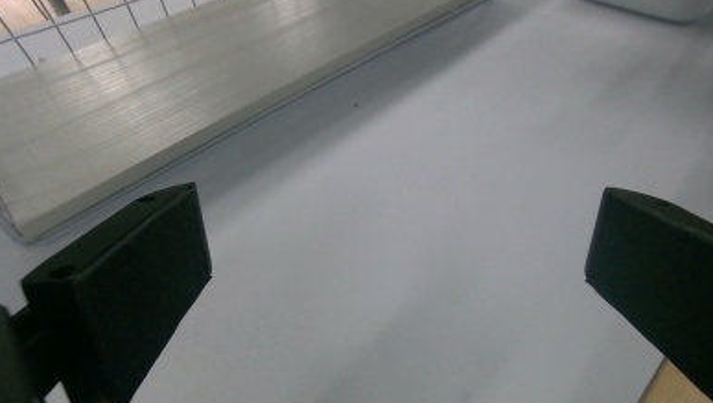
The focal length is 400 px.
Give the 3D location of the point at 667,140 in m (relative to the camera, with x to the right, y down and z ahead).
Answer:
(0.188, -0.037, 0.234)

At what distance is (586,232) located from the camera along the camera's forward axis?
7.58 inches

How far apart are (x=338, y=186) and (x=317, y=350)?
0.297 feet

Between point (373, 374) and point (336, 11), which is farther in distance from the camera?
point (336, 11)

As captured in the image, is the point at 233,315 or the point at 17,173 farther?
the point at 17,173

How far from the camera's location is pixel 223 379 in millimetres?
154

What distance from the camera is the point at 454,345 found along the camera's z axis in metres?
0.159

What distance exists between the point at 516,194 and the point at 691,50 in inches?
8.81

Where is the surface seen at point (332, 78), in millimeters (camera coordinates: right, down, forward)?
(-16, -86, 283)

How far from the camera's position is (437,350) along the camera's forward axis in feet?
0.518

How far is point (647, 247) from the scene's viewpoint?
6.3 cm

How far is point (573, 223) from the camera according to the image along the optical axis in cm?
19.7

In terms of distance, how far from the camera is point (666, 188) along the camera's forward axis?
0.687 feet

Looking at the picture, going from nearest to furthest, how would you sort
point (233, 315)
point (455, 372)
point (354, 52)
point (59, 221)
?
point (455, 372)
point (233, 315)
point (59, 221)
point (354, 52)

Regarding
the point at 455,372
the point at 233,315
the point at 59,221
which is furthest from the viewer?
the point at 59,221

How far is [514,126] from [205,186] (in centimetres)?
18.9

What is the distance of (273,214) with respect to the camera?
0.208m

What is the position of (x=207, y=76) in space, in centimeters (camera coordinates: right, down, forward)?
(-9.9, -8.3, 27.0)

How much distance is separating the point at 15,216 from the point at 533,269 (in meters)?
0.248

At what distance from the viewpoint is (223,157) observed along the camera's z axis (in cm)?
23.9

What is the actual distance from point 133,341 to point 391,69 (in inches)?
10.37

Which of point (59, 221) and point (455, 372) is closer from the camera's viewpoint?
point (455, 372)

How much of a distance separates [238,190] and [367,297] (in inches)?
3.77
